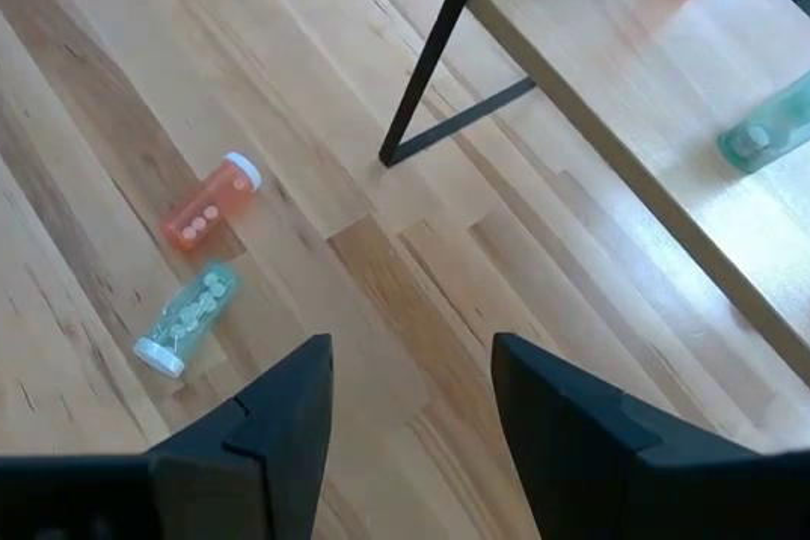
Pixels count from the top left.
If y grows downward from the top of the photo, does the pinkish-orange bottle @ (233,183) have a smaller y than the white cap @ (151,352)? yes
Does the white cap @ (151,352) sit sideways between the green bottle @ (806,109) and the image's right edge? no
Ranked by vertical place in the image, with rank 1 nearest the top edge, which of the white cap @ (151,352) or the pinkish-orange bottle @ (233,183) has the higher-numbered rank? the white cap
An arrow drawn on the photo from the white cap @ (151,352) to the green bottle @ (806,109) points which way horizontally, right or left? right
